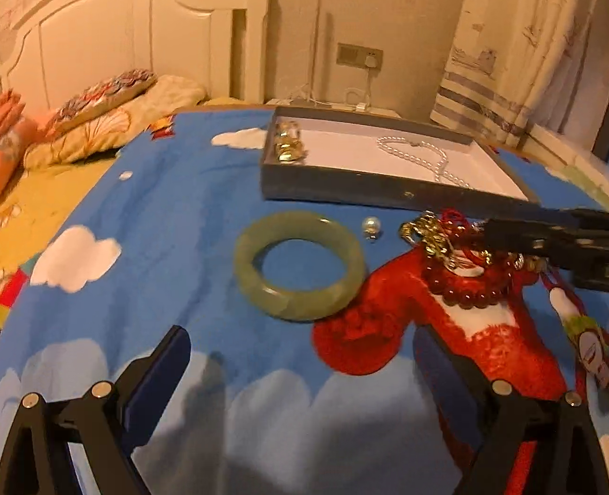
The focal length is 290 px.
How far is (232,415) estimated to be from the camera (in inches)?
4.40

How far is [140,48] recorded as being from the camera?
2.603 feet

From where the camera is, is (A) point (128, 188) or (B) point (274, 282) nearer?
(B) point (274, 282)

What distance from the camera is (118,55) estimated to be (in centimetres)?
79.3

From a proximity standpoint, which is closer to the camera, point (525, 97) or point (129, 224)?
point (129, 224)

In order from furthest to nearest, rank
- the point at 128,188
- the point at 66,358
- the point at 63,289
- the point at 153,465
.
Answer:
1. the point at 128,188
2. the point at 63,289
3. the point at 66,358
4. the point at 153,465

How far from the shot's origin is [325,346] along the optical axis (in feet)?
0.472

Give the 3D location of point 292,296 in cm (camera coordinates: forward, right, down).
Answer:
(14.6, -0.6, 2.5)

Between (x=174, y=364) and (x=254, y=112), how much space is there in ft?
1.253

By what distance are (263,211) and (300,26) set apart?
3.266ft

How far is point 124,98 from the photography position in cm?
66.1

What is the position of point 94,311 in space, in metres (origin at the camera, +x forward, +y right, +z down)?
(0.138, -0.126, 0.038)

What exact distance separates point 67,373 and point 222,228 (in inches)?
5.66

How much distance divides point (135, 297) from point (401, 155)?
30.7 cm

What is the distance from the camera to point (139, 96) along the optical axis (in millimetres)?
719

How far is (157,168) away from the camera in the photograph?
25.7 cm

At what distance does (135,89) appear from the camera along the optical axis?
69.2 centimetres
